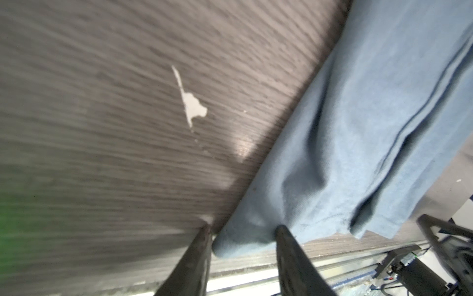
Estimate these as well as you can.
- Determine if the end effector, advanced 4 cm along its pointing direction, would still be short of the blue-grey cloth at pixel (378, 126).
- no
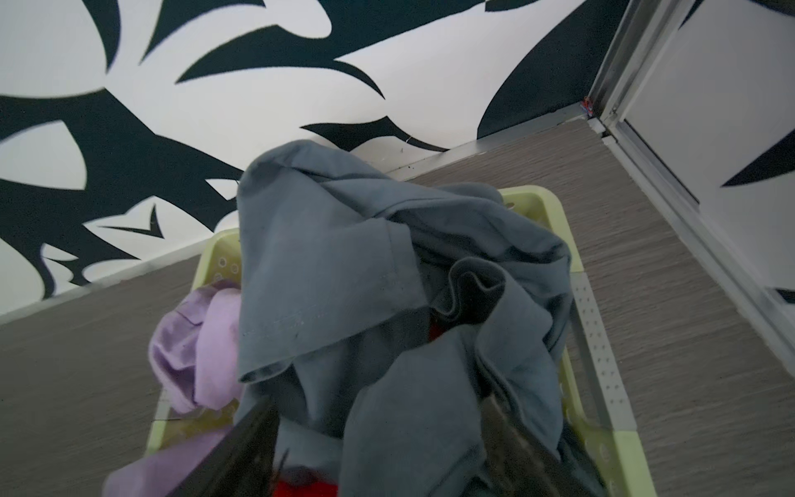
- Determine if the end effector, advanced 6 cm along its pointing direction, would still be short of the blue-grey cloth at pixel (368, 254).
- yes
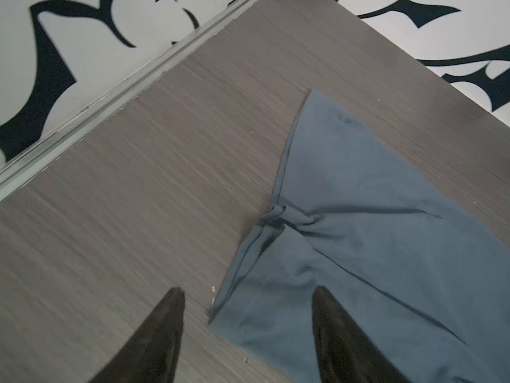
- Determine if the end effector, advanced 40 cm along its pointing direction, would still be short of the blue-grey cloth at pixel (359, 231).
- no
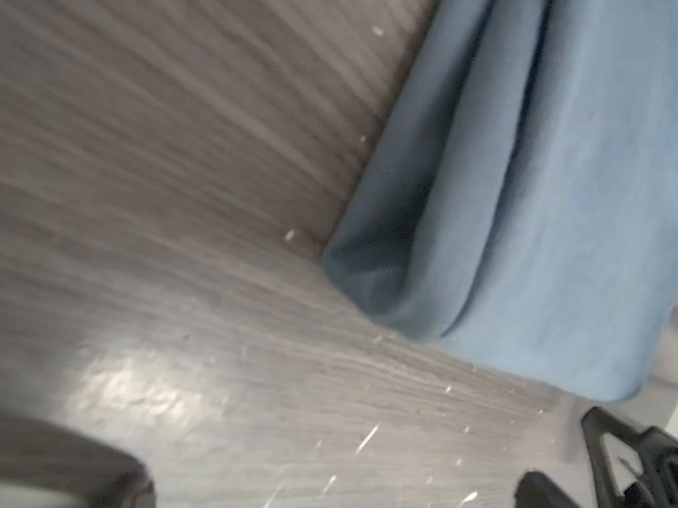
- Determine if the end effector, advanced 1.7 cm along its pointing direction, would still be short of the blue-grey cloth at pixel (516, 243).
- yes
